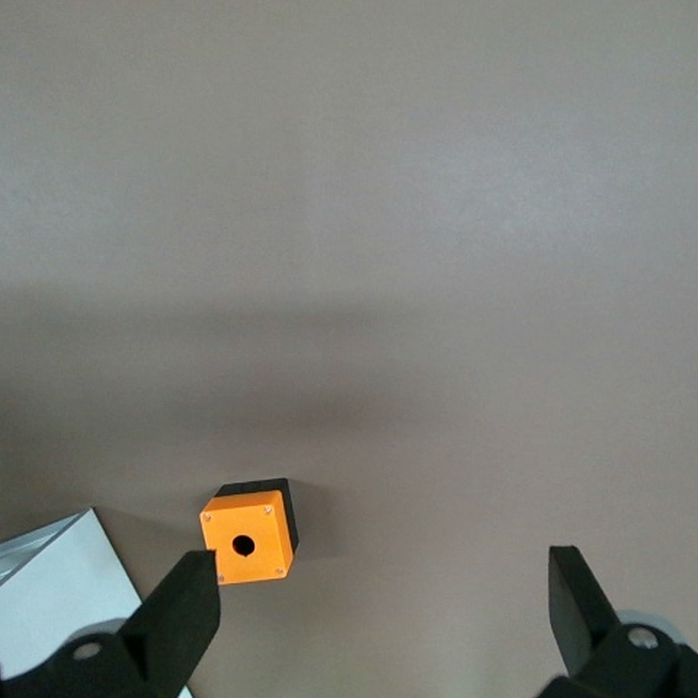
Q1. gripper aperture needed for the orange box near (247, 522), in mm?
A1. 92

